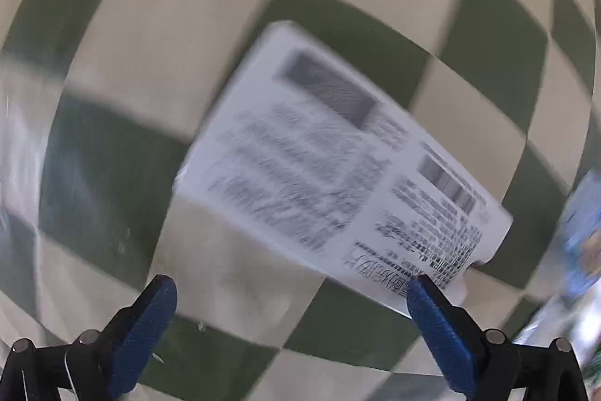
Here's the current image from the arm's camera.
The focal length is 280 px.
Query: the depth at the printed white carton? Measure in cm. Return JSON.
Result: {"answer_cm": 9.9}
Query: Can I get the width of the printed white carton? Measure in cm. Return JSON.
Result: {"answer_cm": 7.2}
